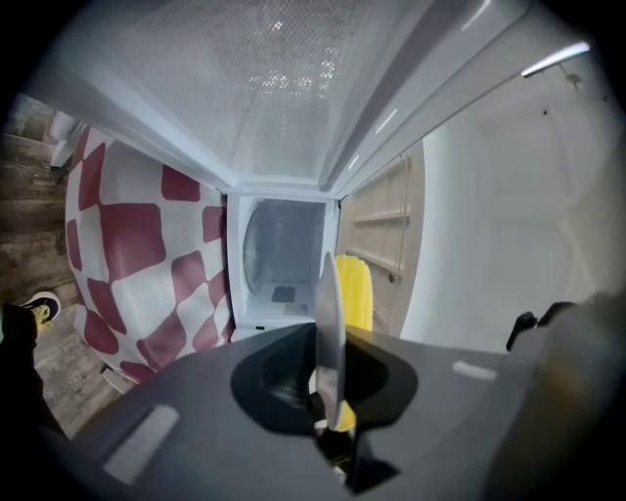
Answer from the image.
Can you tell me whether the plate near (328, 314) or point (243, 219) is closer to the camera?
=> plate near (328, 314)
What is the depth value of point (325, 337) in centimetres?
=> 9.2
Which is the more faraway one, point (269, 327) or point (277, 236)?
=> point (277, 236)
Find which of point (212, 166) and point (426, 261) lies farther from the camera.
=> point (426, 261)
For the log: distance between the plate near (328, 314) and point (325, 337) in centimetres?
=> 1.6
